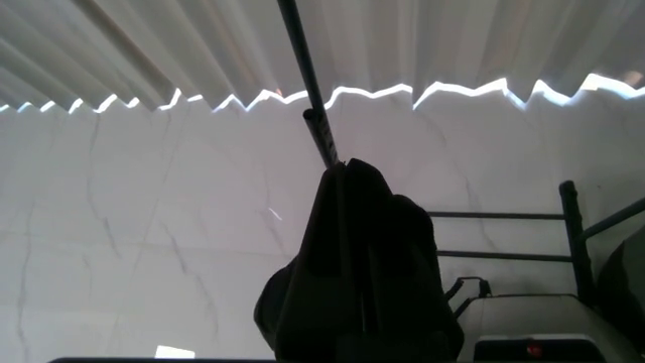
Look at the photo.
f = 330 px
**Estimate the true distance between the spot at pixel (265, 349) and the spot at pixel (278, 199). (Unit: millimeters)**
548

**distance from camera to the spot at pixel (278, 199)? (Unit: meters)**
1.33

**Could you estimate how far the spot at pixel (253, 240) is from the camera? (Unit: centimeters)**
128

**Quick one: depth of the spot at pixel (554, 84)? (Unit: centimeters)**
123

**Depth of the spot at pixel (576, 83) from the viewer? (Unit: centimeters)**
119

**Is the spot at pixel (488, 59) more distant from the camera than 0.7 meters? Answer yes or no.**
Yes.

